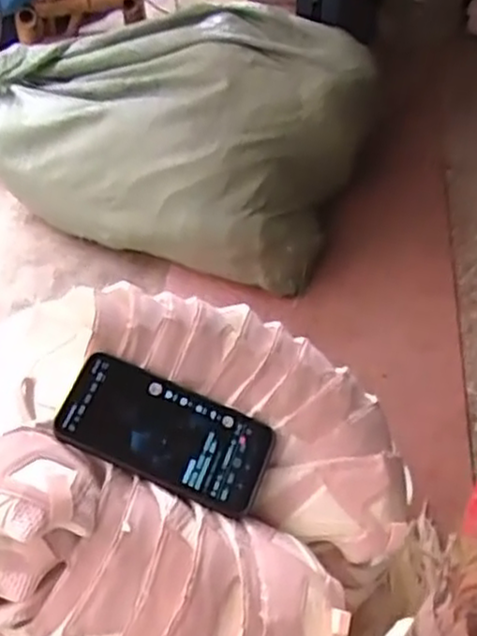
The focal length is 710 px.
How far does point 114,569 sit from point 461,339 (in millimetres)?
816

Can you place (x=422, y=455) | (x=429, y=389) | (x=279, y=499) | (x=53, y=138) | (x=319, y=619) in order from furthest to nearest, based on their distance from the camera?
(x=53, y=138) > (x=429, y=389) > (x=422, y=455) > (x=279, y=499) > (x=319, y=619)

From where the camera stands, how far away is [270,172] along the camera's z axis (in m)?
1.101

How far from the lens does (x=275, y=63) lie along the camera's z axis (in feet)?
3.644

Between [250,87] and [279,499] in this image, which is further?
[250,87]

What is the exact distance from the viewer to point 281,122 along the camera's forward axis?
3.639 ft

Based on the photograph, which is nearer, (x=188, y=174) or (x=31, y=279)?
(x=188, y=174)

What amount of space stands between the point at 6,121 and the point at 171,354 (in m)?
0.836

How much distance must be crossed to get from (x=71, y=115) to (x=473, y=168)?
828 mm

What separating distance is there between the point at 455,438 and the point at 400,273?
37.5 centimetres

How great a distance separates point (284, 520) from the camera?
0.587 m

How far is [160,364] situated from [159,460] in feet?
0.271

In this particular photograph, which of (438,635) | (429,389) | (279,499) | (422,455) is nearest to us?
(438,635)

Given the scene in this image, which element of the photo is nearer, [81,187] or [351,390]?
[351,390]

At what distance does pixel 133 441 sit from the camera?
0.556 metres

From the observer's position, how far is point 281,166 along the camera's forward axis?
1.100m

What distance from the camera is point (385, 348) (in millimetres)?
1176

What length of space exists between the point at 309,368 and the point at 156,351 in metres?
0.134

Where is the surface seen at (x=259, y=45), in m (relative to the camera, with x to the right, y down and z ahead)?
(0.034, -0.446, 1.134)

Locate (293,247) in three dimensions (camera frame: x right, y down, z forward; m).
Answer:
(0.092, -0.118, 1.173)

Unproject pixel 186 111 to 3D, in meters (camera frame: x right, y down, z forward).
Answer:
(-0.084, -0.328, 1.109)

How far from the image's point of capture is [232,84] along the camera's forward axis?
109.3cm

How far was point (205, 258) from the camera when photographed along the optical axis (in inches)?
46.21
